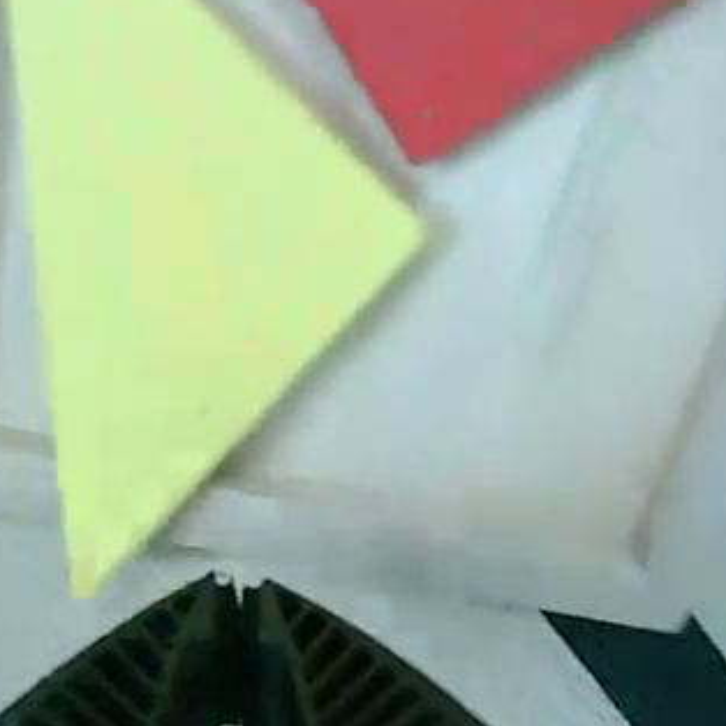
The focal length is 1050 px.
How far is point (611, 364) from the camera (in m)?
0.145
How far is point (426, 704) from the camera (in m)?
0.104
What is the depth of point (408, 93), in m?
0.129
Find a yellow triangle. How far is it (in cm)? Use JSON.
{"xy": [211, 232], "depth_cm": 13.8}
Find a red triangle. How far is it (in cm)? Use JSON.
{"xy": [452, 24], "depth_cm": 12.5}
